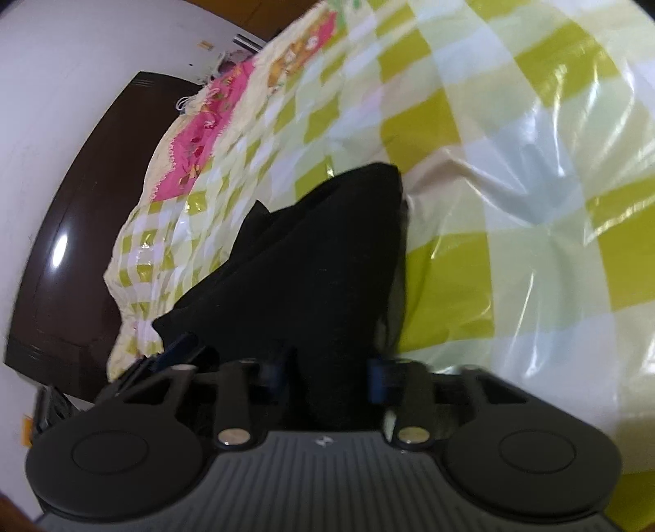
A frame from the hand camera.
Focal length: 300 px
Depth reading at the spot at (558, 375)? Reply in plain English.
Roughly 7.5 cm from the viewpoint.

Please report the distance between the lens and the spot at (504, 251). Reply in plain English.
11.2 cm, roughly.

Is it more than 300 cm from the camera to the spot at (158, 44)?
nope

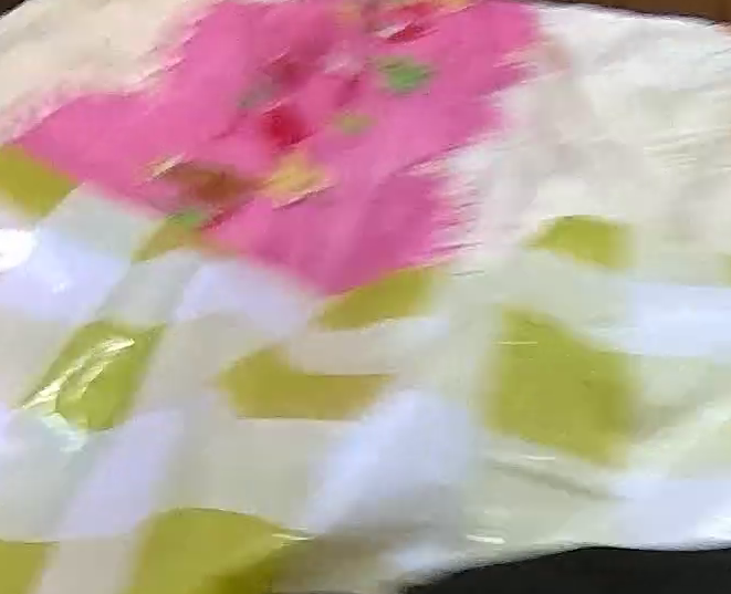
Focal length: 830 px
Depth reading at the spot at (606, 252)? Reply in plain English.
Roughly 35.6 cm from the viewpoint.

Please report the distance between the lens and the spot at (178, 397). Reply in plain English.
29.0 cm, roughly.

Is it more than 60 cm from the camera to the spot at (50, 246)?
nope

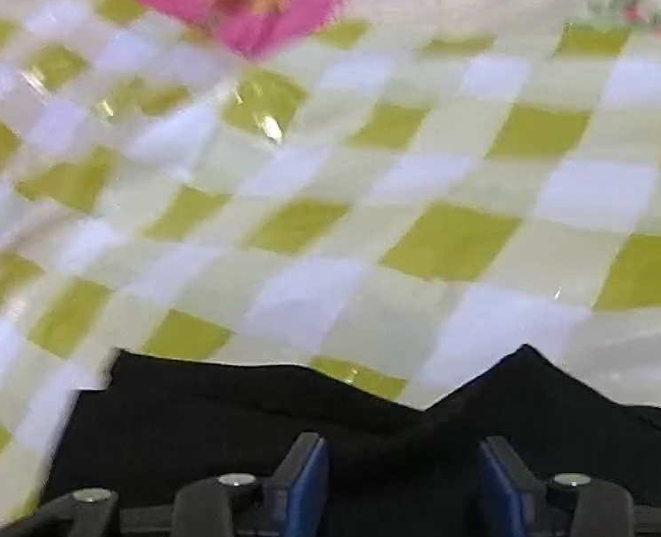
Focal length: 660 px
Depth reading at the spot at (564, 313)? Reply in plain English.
Roughly 25.9 cm from the viewpoint.

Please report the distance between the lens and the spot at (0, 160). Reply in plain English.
59.6 cm, roughly.

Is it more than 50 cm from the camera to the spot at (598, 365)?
nope

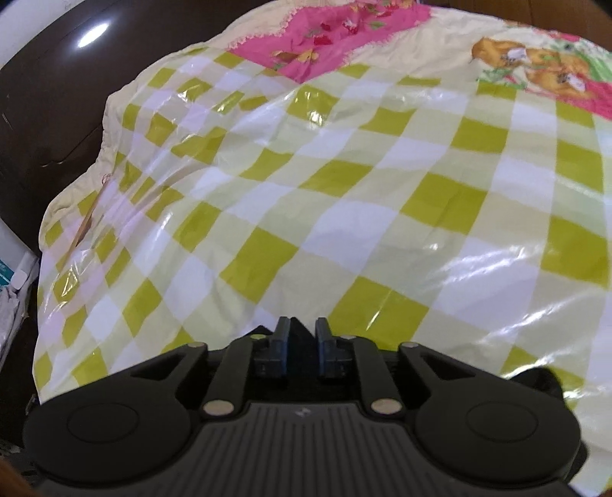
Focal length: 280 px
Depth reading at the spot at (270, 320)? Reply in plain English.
Roughly 19.3 cm from the viewpoint.

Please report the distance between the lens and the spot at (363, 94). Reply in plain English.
32.7 cm, roughly.

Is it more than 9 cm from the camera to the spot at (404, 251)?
yep

